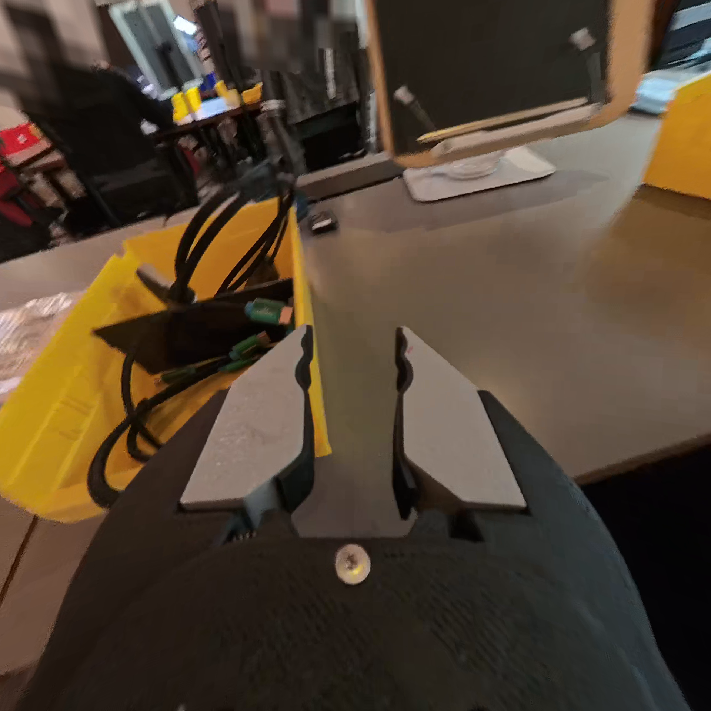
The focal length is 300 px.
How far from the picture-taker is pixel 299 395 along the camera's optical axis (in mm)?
91

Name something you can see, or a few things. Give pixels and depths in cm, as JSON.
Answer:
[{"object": "yellow bin", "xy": [57, 415], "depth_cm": 22.8}, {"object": "black divider", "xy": [184, 334], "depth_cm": 29.8}, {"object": "tan-framed dark panel", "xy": [492, 57], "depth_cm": 37.7}, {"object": "table", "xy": [500, 307], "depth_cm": 31.7}]

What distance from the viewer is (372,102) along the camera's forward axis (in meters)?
1.624

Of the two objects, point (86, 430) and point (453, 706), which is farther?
point (86, 430)

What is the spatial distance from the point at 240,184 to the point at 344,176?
22.04 inches

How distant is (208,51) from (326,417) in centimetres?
200.1

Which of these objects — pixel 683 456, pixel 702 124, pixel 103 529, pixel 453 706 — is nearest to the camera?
pixel 453 706

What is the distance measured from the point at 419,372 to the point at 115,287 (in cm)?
36.2

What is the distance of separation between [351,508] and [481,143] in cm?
45.9

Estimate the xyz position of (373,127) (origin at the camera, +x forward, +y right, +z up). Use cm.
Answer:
(169.5, 10.0, 129.7)

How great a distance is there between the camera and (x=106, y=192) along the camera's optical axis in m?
1.760

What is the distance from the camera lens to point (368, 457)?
0.240 meters

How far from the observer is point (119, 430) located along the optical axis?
0.236m

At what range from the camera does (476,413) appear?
0.085m

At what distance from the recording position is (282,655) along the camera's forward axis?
4.1 centimetres

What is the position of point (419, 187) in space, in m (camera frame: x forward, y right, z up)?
(0.536, 0.114, 0.302)

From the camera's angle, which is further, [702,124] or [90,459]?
[702,124]

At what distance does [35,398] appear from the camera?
0.218m
